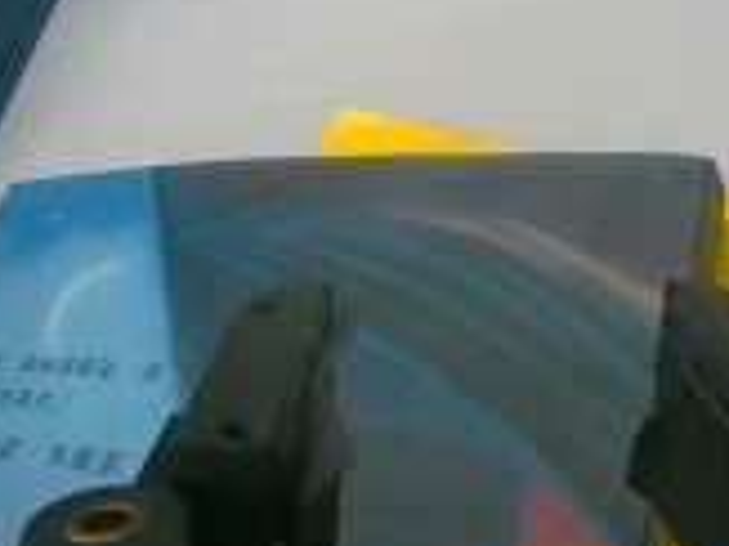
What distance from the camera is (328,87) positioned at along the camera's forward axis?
0.259 meters

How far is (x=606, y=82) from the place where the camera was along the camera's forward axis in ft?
0.715

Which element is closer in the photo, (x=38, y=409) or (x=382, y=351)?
(x=382, y=351)

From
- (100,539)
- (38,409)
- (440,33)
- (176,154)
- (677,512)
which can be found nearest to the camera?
(100,539)

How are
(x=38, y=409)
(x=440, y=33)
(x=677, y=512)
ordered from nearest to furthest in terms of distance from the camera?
(x=677, y=512) → (x=38, y=409) → (x=440, y=33)

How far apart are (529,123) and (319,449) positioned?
0.154m

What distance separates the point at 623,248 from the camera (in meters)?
0.150

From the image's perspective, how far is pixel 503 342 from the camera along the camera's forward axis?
0.149 meters

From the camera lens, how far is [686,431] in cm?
8.9

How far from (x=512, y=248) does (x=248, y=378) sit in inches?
3.34

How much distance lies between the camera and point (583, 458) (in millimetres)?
133

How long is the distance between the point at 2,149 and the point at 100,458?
0.174m

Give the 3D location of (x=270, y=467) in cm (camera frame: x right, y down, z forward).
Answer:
(-0.7, 1.4, 7.1)

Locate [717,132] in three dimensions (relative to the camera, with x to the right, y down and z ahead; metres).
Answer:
(0.073, -0.029, 0.197)

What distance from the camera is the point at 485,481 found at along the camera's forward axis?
0.137 meters

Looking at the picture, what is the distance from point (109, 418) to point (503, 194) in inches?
3.14

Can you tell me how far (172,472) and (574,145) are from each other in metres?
0.157

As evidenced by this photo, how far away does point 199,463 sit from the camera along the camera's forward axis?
0.071 metres

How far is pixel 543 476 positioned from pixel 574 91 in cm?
11.3

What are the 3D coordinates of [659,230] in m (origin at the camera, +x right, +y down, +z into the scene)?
(0.046, -0.007, 0.149)

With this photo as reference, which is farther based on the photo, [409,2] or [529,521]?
[409,2]

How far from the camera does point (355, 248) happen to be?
172 millimetres

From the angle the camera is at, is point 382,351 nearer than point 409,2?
Yes
